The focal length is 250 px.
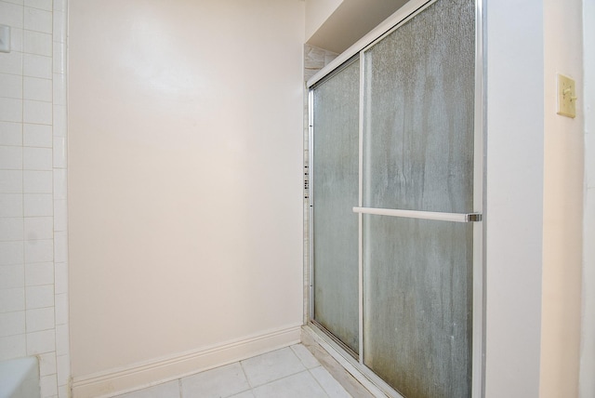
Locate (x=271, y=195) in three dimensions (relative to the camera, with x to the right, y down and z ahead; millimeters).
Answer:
(-185, -23, 1746)

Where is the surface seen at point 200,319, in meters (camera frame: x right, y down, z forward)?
(-0.60, 0.74, 1.54)

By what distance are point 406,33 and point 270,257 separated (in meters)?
1.47

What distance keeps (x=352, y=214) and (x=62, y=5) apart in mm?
1796

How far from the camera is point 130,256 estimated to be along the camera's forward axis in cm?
139

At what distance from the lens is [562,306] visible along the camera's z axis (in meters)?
0.77

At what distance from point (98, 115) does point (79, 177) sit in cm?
33

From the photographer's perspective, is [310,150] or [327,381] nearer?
[327,381]

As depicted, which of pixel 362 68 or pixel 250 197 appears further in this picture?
pixel 250 197

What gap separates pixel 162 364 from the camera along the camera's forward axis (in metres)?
1.44

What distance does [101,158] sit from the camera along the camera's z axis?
51.9 inches

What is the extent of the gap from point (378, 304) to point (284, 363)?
780mm

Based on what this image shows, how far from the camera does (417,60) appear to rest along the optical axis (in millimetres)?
1073

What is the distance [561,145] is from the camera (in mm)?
741

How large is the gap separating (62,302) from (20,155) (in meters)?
0.71

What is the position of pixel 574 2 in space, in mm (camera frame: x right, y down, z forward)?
(883, -628, 801)

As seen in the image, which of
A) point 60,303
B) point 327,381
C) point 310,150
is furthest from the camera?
point 310,150

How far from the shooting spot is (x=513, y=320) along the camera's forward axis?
76 centimetres

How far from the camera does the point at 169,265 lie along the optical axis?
58.0 inches

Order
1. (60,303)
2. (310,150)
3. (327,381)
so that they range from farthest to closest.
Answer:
(310,150) > (327,381) > (60,303)

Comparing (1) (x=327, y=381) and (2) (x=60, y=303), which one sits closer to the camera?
(2) (x=60, y=303)

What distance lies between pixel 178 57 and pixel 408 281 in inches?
68.5

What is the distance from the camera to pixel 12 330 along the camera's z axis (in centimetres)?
111
